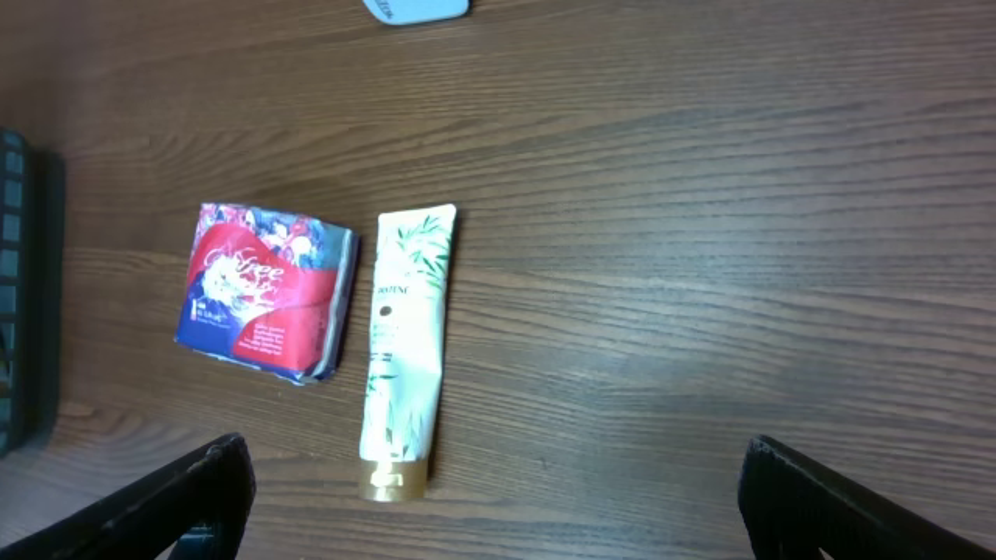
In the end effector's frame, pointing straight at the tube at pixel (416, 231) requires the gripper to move down.
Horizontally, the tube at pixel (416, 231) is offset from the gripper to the left.
